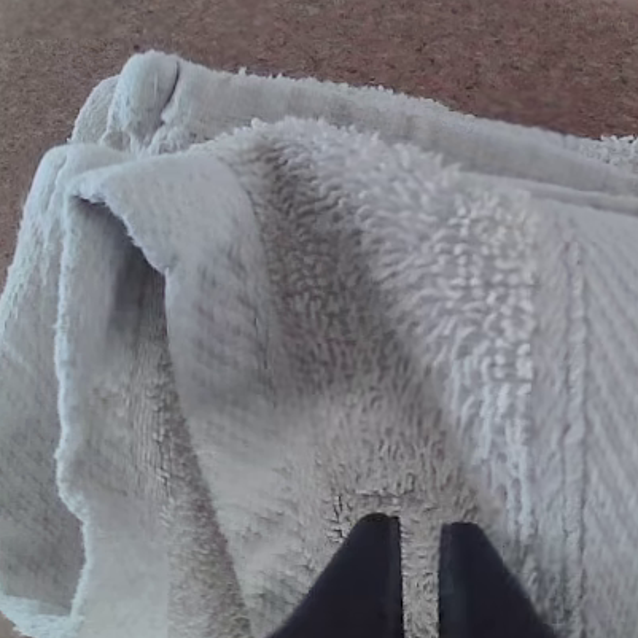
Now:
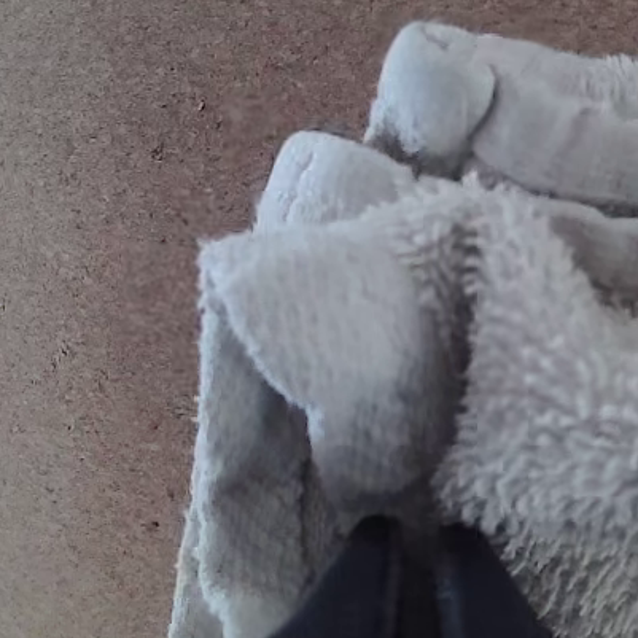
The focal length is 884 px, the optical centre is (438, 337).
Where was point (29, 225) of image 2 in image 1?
out of view
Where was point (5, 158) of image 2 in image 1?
out of view
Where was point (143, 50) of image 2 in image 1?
out of view
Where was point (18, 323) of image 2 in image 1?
out of view
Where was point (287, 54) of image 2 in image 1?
[34, 20]
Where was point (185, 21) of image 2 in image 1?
out of view
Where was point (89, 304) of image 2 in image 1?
out of view
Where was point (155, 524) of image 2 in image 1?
out of view
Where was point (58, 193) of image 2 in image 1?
out of view
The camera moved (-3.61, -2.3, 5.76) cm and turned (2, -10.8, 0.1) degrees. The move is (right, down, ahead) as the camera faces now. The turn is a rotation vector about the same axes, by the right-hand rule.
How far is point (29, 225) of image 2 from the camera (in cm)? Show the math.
Same point in image 1: out of view, so can't triangulate
Depth ~ 14.9 cm
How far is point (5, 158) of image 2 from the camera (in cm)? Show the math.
Same point in image 1: out of view, so can't triangulate
Depth ~ 15.2 cm
